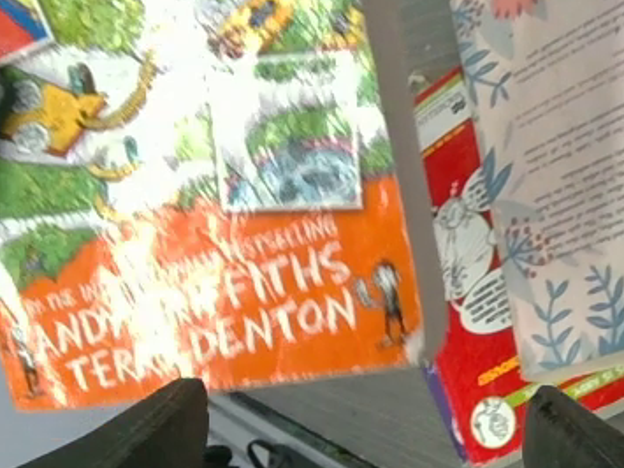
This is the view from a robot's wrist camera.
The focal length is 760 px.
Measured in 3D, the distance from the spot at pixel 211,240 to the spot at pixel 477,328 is 18 cm.
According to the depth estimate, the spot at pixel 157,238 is 21 cm from the camera.
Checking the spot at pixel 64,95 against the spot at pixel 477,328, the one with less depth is the spot at pixel 64,95.
